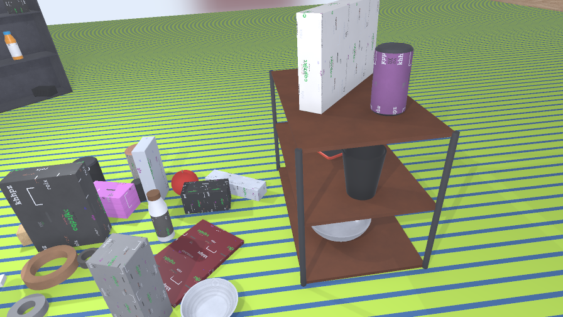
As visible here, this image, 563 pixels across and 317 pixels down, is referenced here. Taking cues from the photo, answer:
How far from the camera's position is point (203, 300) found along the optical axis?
686 mm

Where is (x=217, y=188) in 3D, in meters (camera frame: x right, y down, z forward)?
(-0.174, 0.081, 0.914)

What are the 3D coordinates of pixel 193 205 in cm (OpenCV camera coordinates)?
(-24.2, 13.0, 92.0)

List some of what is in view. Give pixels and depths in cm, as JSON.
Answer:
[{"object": "bottle", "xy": [160, 216], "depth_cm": 80.5}, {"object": "box", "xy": [206, 196], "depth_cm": 90.7}]

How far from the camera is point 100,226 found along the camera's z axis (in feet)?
2.741

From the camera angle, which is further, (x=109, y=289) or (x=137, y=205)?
(x=137, y=205)

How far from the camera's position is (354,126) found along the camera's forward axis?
0.606 metres

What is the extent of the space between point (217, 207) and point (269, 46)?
6.659 feet

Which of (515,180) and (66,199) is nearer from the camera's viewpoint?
(66,199)

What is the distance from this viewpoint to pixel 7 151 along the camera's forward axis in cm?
133.0

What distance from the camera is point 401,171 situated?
0.756m

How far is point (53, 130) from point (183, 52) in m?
1.396

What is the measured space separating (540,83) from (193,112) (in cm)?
167.5

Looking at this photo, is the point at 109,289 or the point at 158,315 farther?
the point at 158,315

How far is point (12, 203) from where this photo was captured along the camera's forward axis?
76.1cm

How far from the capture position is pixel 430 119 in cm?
61.0

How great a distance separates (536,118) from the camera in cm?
131.2

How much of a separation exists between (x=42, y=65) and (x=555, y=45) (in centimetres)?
318.5
